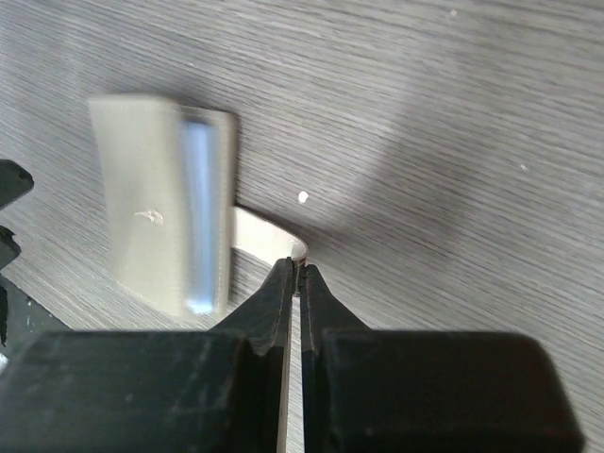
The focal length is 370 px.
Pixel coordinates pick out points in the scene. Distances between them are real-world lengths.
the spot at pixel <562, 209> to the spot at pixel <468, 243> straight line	1.2 inches.
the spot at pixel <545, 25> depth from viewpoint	4.1 inches.
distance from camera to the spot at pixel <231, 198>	6.7 inches.
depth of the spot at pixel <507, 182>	4.7 inches.
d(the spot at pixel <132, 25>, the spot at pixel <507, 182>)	6.9 inches.
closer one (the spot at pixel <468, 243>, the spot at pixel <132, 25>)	The spot at pixel <468, 243>.
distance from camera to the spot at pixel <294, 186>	6.2 inches.
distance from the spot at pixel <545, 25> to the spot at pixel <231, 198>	5.1 inches.
